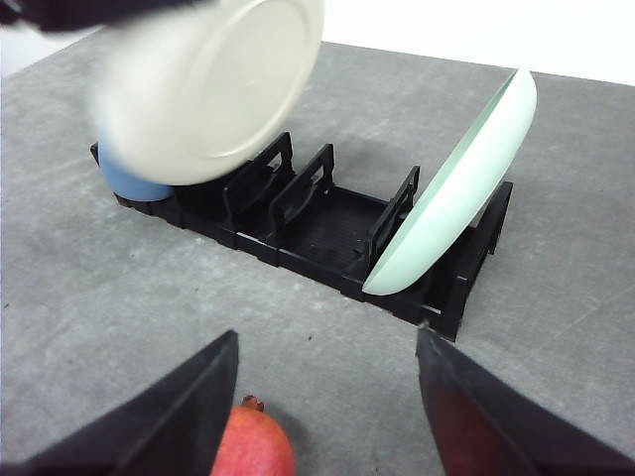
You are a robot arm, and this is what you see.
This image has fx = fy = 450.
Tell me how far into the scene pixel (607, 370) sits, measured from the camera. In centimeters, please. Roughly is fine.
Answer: about 34 centimetres
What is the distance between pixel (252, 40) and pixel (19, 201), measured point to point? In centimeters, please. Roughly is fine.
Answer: about 42 centimetres
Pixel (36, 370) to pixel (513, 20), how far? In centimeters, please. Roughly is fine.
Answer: about 70 centimetres
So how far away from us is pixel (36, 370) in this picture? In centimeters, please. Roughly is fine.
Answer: about 38 centimetres
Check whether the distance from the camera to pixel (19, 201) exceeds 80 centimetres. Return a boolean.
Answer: false
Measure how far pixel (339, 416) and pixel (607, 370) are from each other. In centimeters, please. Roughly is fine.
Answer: about 20 centimetres
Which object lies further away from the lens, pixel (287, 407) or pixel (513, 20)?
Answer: pixel (513, 20)
